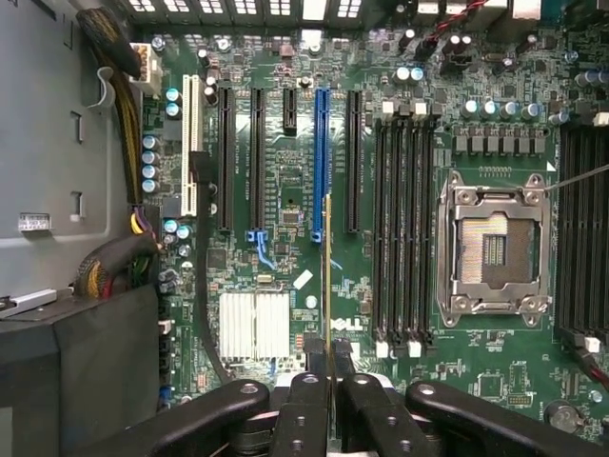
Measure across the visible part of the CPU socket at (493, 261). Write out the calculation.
Actual size ≈ 8.2 cm
Endpoints: (492, 187), (494, 313)
Apparent size = √((494 − 492)² + (313 − 187)²) = 126 px
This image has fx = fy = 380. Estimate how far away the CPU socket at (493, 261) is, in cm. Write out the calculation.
Depth = focal length × actual size ÷ apparent size = 380 × 8.2 ÷ 126 = 24.7 cm
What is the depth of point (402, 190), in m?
0.244
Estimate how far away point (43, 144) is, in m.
0.156
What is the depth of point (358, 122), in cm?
23.6
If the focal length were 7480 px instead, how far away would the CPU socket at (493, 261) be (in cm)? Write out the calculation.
Depth = focal length × actual size ÷ apparent size = 7480 × 8.2 ÷ 126 = 486.8 cm
